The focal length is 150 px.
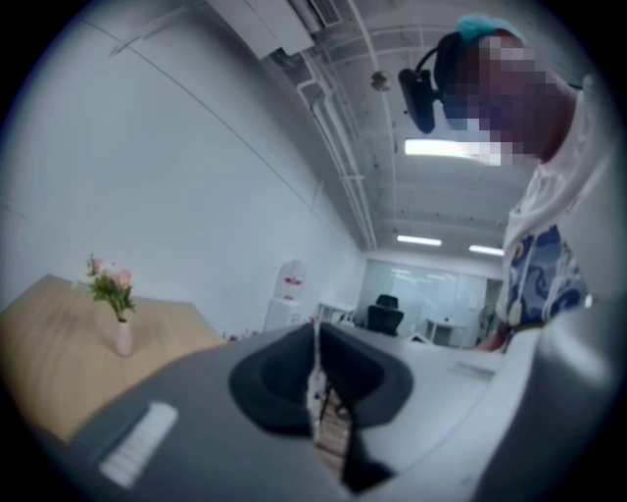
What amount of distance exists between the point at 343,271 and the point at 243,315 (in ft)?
9.350

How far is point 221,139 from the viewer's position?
2.908 ft

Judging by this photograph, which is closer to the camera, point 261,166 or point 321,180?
point 261,166

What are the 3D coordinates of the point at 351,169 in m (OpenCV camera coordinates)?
(0.550, -1.251, 2.055)

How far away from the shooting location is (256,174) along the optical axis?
1250mm

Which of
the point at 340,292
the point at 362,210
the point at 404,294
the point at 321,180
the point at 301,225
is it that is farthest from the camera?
the point at 404,294

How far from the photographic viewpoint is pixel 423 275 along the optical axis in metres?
4.307

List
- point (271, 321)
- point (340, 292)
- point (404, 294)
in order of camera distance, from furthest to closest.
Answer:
point (404, 294)
point (340, 292)
point (271, 321)

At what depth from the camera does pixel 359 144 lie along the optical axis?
6.205 ft

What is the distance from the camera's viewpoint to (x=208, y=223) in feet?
3.109

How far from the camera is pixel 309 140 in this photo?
1.859 metres

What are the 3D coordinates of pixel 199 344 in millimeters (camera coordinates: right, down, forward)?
(-514, 417, 488)

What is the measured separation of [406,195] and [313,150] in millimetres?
2802

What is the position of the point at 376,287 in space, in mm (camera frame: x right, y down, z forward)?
(2137, 1288, 4835)

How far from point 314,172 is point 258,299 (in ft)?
6.355

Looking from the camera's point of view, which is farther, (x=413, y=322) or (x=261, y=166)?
(x=413, y=322)

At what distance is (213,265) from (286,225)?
3.073 feet

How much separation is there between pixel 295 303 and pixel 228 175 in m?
1.421

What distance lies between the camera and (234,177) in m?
1.072

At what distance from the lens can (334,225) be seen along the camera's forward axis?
297.4 cm

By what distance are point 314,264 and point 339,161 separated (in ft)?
5.272

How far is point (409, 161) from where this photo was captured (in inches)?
91.96
